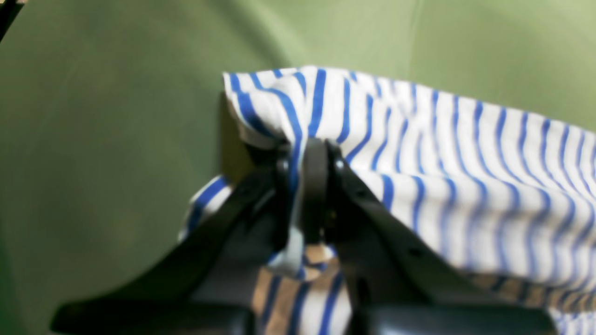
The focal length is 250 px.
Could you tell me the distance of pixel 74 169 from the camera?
174 mm

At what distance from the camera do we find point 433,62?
213mm

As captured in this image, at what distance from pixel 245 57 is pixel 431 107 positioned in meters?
0.148

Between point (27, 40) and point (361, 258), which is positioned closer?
point (361, 258)

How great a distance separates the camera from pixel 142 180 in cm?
17.4

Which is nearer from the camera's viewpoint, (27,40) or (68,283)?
(68,283)

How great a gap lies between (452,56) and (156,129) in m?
0.247

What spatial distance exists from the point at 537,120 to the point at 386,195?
139 millimetres

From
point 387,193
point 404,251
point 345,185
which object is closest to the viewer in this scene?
point 404,251

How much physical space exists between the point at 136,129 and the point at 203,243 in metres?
0.161

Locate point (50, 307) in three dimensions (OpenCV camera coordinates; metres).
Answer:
(-0.154, 0.084, 0.150)

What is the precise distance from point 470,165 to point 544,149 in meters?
0.063

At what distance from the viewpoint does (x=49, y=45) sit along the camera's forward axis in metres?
0.198

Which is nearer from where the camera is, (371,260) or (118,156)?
(371,260)

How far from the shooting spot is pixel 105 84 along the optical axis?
0.630 feet

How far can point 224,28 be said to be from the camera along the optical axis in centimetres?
21.0

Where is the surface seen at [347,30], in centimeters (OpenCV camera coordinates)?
(3.8, -12.0, 21.7)

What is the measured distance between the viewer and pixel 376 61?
210mm

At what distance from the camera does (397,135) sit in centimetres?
16.7

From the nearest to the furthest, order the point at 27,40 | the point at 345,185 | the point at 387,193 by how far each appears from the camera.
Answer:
the point at 345,185 < the point at 387,193 < the point at 27,40

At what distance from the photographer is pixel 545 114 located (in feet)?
0.676

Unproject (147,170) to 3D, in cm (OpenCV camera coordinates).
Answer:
(-10.9, 0.0, 17.6)

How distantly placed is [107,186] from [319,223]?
6.22 inches
